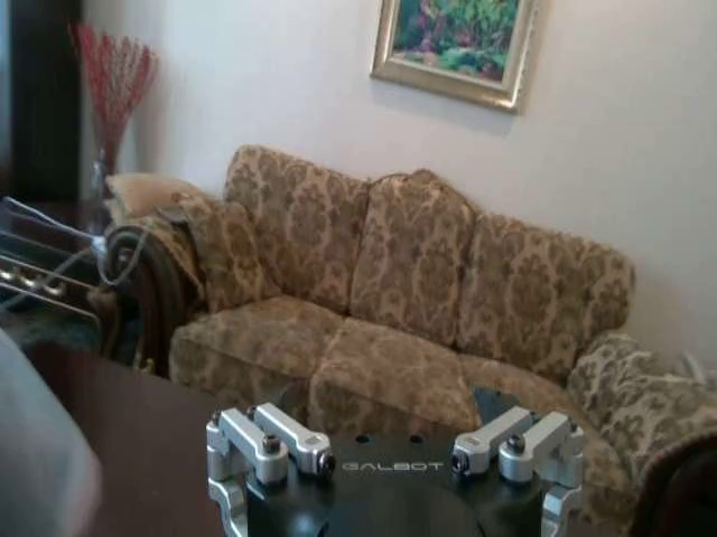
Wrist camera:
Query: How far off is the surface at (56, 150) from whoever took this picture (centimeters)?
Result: The surface at (56, 150) sits about 221.2cm away.
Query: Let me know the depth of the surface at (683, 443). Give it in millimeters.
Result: It's about 1113mm away.
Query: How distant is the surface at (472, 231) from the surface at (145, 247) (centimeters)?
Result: It's about 144.3cm.
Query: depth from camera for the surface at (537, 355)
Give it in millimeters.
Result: The camera is 1715mm from the surface at (537, 355).
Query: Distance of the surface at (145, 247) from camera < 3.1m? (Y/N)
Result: Y.
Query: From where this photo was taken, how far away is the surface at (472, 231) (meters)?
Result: The camera is 1.818m from the surface at (472, 231).
